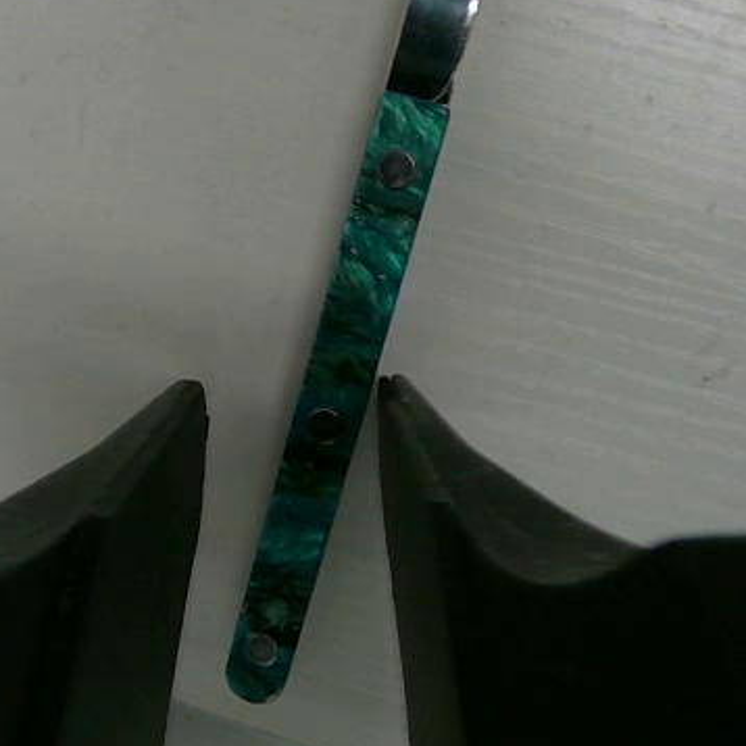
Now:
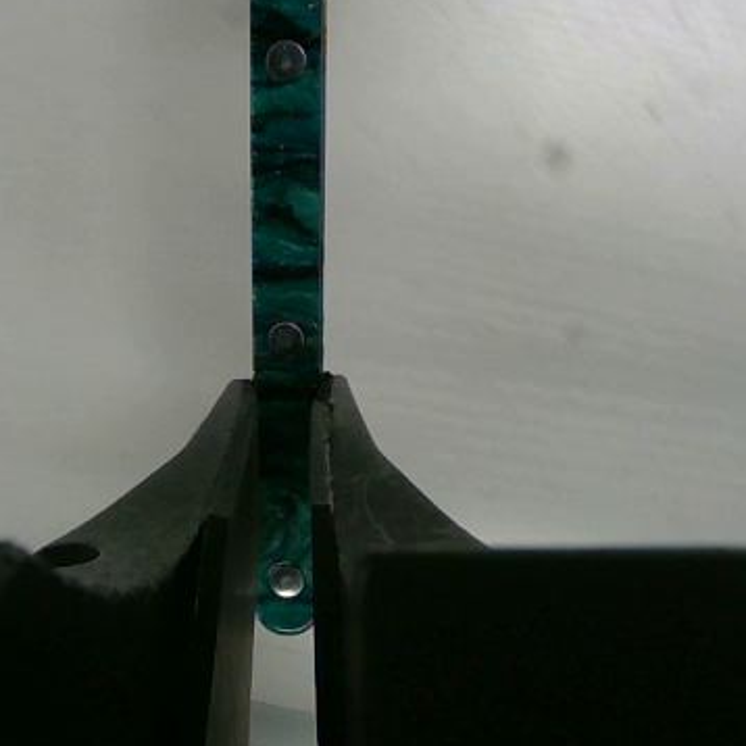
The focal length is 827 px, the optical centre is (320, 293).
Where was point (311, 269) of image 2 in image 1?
moved
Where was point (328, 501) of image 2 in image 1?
on the gripper
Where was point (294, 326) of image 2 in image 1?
moved
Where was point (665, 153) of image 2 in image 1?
out of view
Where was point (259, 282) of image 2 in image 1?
moved
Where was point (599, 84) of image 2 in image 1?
out of view
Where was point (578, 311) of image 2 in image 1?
out of view
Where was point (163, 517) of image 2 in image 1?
on the gripper
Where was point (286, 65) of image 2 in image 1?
moved
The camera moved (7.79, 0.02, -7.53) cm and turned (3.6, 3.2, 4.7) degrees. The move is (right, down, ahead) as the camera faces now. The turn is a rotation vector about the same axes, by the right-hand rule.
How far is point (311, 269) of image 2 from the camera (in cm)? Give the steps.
Match in image 1: it moved, so can't triangulate
Depth by eye ≈ 12.7 cm
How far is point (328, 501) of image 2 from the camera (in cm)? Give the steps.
Match in image 1: it moves with the camera, so can't triangulate
Depth by eye ≈ 9.1 cm
